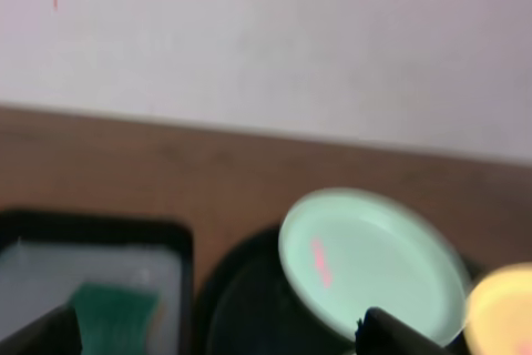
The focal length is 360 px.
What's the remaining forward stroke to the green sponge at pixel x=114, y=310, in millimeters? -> Something like 128 millimeters.
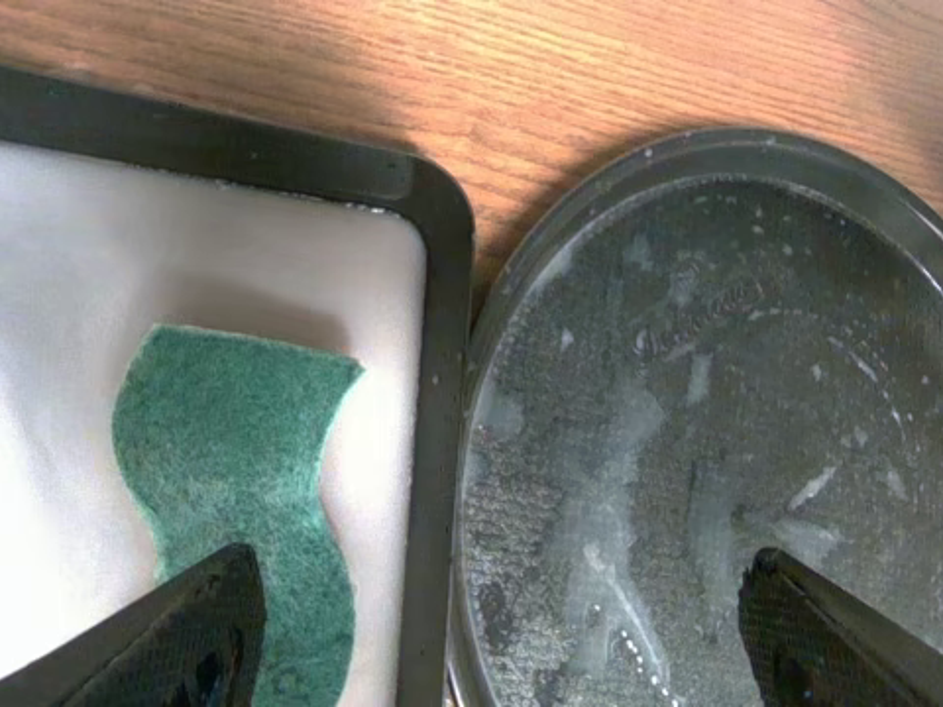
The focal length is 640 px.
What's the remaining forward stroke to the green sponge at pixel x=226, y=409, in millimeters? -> Something like 90 millimeters.
